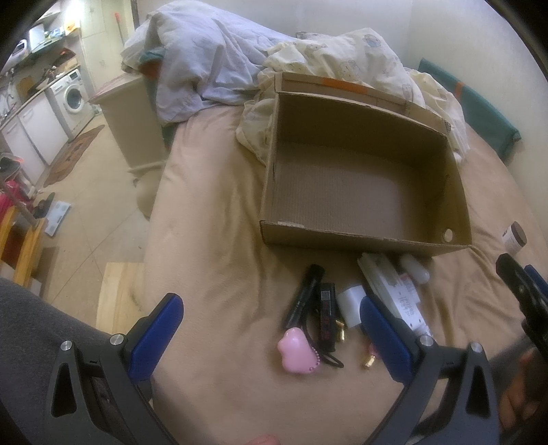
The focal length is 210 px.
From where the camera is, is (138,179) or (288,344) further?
(138,179)

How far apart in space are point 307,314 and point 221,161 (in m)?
0.293

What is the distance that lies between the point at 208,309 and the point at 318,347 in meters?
0.133

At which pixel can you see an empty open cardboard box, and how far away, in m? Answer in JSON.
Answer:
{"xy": [360, 236], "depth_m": 0.191}

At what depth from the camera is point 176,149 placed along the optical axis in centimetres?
38.9

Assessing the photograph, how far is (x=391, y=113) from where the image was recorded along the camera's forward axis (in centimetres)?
22.6

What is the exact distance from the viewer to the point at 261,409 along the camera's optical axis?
0.169 m

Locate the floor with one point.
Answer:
(85, 204)

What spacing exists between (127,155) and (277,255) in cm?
91.6

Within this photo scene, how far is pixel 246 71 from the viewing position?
47.0cm

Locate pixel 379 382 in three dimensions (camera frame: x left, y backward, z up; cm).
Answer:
(-12.8, -18.0, -17.8)

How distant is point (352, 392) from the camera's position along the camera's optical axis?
0.581 feet

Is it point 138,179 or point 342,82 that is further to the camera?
point 138,179

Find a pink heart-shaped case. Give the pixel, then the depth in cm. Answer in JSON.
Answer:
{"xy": [295, 350], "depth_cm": 18.9}

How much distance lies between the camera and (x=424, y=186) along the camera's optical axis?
302 millimetres

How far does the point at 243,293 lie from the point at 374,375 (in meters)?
0.191

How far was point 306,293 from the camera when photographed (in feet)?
0.774

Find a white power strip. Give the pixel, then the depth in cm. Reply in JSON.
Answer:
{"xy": [394, 291], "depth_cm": 21.6}

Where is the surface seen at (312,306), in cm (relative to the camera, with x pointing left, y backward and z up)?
(-4.8, -23.3, -8.5)

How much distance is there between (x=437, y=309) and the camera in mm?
223

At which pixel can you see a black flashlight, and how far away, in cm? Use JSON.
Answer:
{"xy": [303, 296], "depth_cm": 23.4}

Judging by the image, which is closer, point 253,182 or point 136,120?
point 253,182
